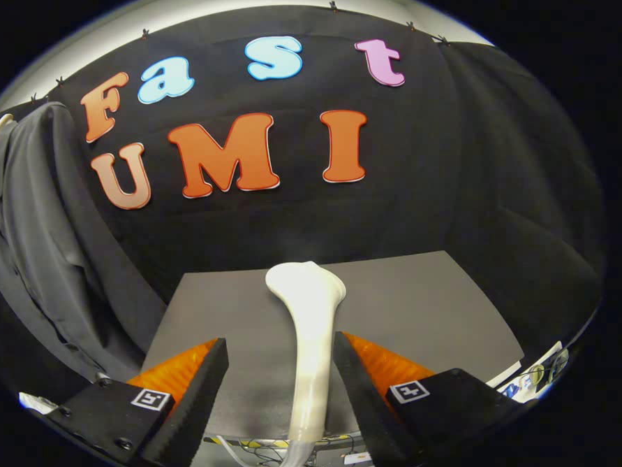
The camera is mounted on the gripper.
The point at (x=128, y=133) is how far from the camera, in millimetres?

About 570 mm

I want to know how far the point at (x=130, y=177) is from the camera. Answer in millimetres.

About 672 mm

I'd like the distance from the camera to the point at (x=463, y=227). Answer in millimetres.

About 902 mm

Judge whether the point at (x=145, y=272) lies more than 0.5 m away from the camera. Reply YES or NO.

YES

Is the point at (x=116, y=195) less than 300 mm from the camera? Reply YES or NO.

NO

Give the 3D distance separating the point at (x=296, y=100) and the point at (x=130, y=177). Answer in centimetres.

About 71.0 cm

